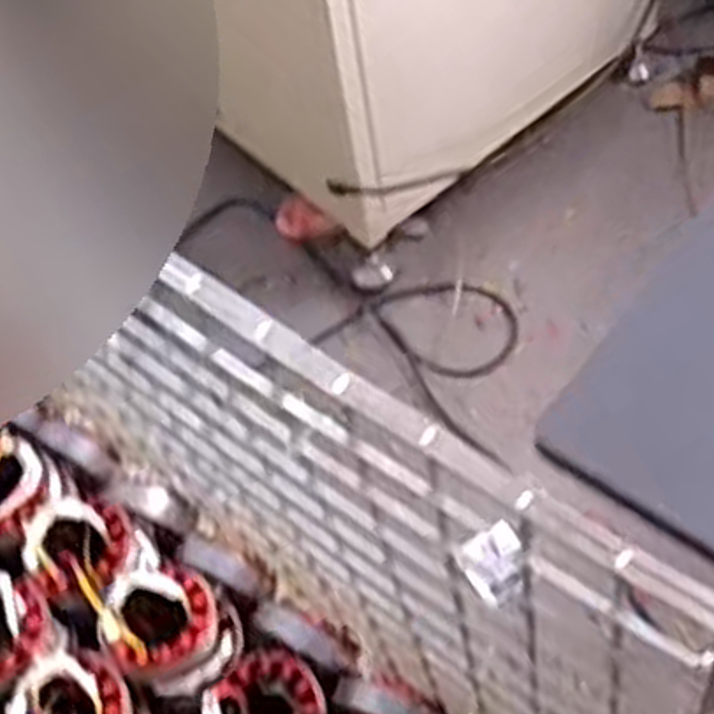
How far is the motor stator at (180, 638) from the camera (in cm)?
96.9
